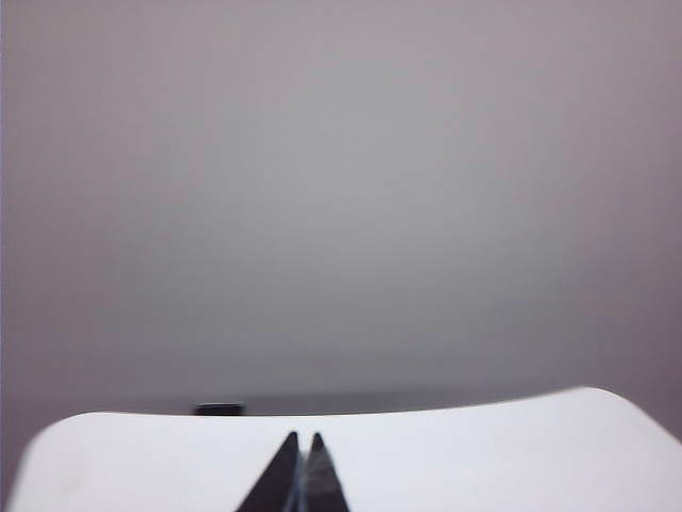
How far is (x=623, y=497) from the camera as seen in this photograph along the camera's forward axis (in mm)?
504

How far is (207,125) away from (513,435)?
560 millimetres

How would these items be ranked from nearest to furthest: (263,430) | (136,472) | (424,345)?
(136,472) < (263,430) < (424,345)

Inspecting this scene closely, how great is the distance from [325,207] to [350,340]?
0.890ft

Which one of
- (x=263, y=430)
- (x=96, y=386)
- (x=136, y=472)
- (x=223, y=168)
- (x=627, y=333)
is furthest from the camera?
(x=627, y=333)

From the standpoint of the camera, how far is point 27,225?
26.19 inches

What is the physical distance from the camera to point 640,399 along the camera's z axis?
3.862 feet

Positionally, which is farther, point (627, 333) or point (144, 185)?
point (627, 333)

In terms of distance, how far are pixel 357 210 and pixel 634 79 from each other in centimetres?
51.8

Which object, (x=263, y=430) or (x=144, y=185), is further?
(x=144, y=185)

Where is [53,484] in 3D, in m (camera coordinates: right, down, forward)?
(-0.234, 0.180, 0.383)

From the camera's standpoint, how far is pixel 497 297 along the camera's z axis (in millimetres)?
947

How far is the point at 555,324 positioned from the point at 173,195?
2.585ft

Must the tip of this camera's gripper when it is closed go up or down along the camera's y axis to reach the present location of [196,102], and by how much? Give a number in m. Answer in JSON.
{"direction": "up", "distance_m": 0.247}

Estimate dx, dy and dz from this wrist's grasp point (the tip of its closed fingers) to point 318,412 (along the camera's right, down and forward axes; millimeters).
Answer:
(-54, 268, 863)

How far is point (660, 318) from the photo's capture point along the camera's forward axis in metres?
1.076

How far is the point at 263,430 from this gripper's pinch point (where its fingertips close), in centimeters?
42.0

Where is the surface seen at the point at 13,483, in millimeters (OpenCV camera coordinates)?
(-586, 394, 838)

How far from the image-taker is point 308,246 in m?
0.798

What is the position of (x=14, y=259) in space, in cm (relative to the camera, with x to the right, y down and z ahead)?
(-47.0, 0.3, 68.0)

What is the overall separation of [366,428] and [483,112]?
528mm

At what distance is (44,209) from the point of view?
66.3cm

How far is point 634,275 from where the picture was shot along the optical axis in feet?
3.303

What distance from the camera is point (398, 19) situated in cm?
68.4

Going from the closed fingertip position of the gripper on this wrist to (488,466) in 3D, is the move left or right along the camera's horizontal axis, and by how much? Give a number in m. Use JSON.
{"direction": "right", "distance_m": 0.153}

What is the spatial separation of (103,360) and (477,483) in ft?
2.005
